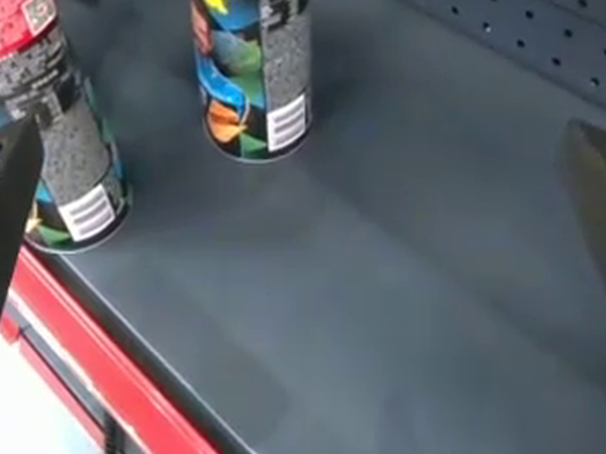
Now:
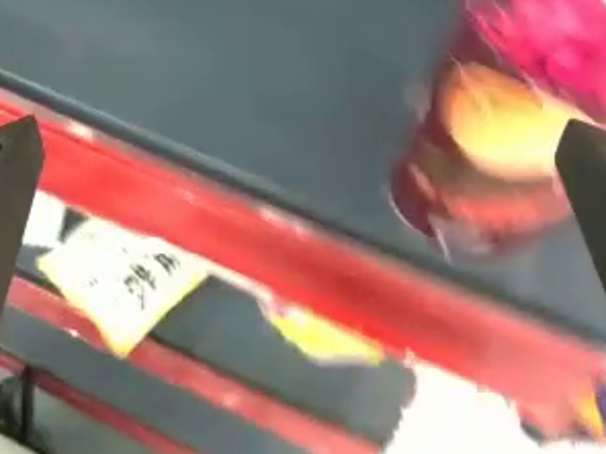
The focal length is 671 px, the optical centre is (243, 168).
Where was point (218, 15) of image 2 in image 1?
[441, 428]
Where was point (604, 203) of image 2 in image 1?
on the gripper
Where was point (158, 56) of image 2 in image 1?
out of view
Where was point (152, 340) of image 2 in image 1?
out of view
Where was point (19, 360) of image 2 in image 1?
out of view
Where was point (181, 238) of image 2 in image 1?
out of view
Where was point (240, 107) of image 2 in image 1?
out of view
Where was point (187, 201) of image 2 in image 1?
out of view
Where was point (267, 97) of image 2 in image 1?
out of view
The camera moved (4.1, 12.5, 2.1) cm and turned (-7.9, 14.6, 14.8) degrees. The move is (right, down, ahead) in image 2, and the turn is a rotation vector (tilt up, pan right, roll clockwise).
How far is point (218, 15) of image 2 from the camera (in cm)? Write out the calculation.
In image 1: (441, 428)
Lens distortion: small
Corrected for the turn = (441, 428) rotated by (7.9, -14.6, -14.8) degrees = (305, 285)
Shift in y = 285 − 15 = 270 px
Pixels from centre = 285 − 168 = 117 px
Depth = (focal length × move down − pixels from centre × move ahead) / shift = (671 × 12.5 − 117 × 2.1) / 270 = (8387.5 − 245.7) / 270 = 8141.8 / 270 = 30.2 cm
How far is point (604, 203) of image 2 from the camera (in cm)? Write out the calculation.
In image 1: it moves with the camera, so can't triangulate
Estimated depth ≈ 10.7 cm
